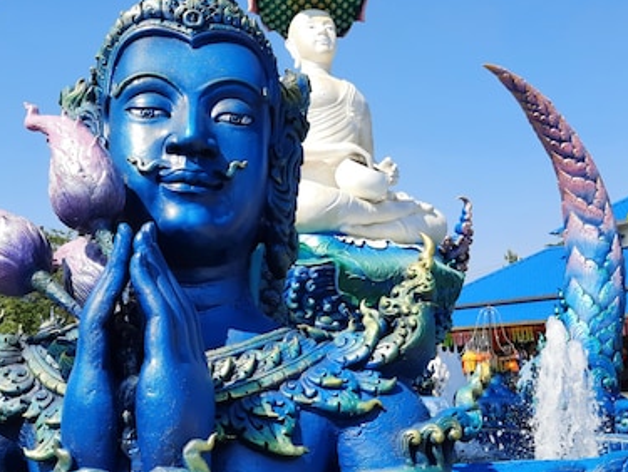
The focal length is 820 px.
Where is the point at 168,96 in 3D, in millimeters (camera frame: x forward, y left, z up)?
(1722, 306, 293)

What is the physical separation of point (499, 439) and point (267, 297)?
416 centimetres

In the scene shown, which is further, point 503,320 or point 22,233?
point 503,320

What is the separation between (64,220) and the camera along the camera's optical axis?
5.33 feet

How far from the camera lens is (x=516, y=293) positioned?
19.4m

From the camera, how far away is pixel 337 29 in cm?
749

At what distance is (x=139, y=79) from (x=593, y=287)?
433 centimetres

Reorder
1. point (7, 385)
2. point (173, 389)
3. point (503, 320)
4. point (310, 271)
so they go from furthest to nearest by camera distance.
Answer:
point (503, 320)
point (310, 271)
point (7, 385)
point (173, 389)

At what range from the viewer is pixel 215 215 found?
5.57ft

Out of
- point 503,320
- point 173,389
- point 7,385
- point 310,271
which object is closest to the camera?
point 173,389

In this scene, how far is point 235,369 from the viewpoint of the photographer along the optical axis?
161 centimetres

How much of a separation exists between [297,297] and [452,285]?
149cm

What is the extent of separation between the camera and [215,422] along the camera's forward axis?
58.9 inches

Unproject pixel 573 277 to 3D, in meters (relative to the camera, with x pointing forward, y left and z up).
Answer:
(5.56, -1.69, -0.27)

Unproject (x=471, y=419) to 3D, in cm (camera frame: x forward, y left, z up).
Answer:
(164, -31, -36)

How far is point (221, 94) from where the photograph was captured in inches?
68.5

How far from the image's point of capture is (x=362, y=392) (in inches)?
63.8

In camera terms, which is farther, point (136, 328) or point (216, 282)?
point (216, 282)

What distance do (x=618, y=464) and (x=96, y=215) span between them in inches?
54.9

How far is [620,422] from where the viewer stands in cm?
493

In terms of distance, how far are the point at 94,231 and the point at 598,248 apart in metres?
4.51

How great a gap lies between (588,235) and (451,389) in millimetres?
3715

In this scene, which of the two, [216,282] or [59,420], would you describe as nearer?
[59,420]
